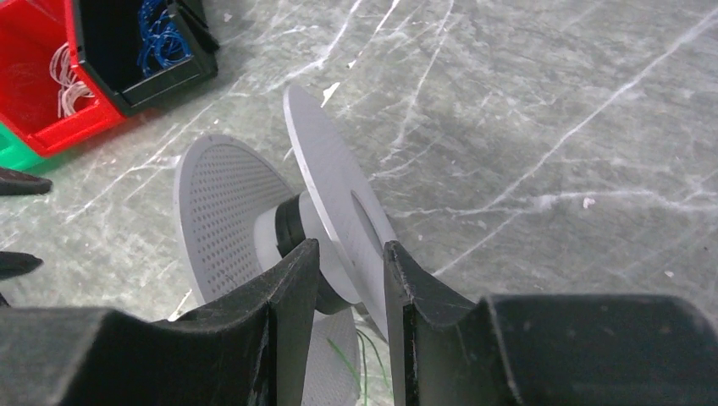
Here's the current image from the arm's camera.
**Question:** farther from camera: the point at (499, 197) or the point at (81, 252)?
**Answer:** the point at (81, 252)

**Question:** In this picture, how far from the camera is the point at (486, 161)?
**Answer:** approximately 33.0 centimeters

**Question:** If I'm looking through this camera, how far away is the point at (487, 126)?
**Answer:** approximately 33.6 centimeters

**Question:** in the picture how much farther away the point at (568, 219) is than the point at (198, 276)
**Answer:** approximately 13.4 centimeters

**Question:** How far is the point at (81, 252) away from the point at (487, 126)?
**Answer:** approximately 47.0 centimeters

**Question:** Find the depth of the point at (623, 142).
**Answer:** approximately 30.5 centimeters

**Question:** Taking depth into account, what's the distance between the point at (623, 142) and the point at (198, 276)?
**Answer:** approximately 33.4 centimeters

